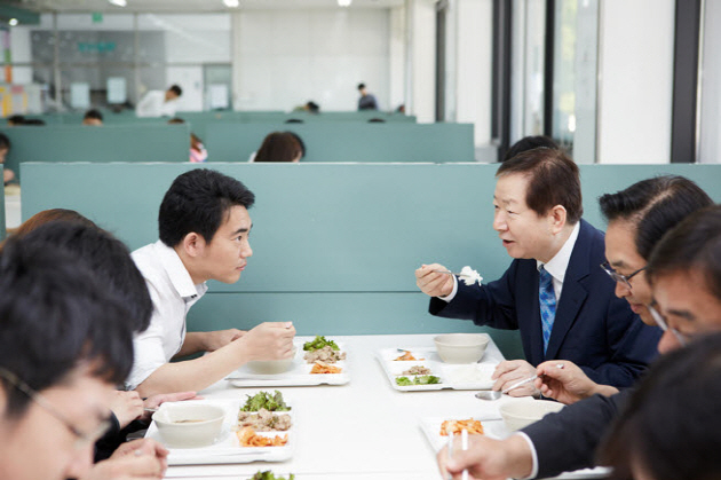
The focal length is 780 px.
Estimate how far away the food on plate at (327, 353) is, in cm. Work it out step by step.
Edge pixels: (303, 355), (345, 354)
True size ≈ 10.8 cm
Size in the image = √((345 − 303)² + (355 − 354)²) = 42 px
Distance = focal length × true size / size in the image = 780 × 10.8 / 42 = 200.6 cm
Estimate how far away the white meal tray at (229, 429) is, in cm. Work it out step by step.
Edge pixels: (146, 433), (293, 428)
True size ≈ 26.1 cm
Size in the image = √((293 − 146)² + (433 − 428)²) = 147 px
Distance = focal length × true size / size in the image = 780 × 26.1 / 147 = 138.5 cm
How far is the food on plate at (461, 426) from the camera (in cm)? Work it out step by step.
Edge pixels: (440, 427), (482, 426)
True size ≈ 8.1 cm
Size in the image = √((482 − 440)² + (427 − 426)²) = 42 px
Distance = focal length × true size / size in the image = 780 × 8.1 / 42 = 150.4 cm
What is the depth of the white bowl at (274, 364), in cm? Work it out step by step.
Edge pixels: (247, 368), (295, 356)
True size ≈ 12.0 cm
Size in the image = √((295 − 247)² + (368 − 356)²) = 49 px
Distance = focal length × true size / size in the image = 780 × 12.0 / 49 = 191.0 cm
